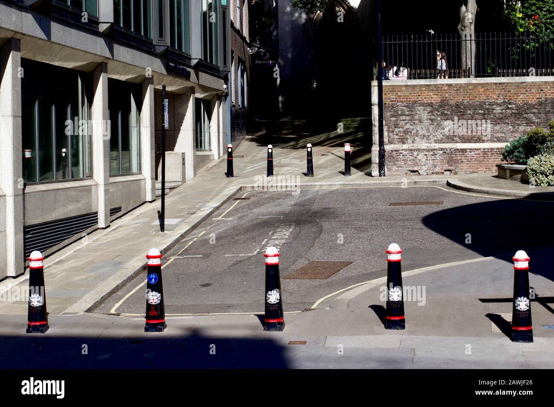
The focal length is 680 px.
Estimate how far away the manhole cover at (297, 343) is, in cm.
780.1
